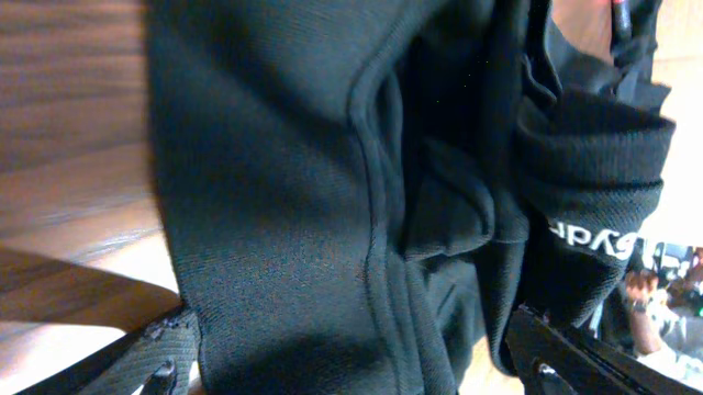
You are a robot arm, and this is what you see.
### Where does the logo at pixel (616, 245) sit, left or right, with respect to the gripper?
a) right b) left
a)

### In the camera's picture, would you move the gripper up or down to point at the logo at pixel (616, 245)?
a) down b) up
b)

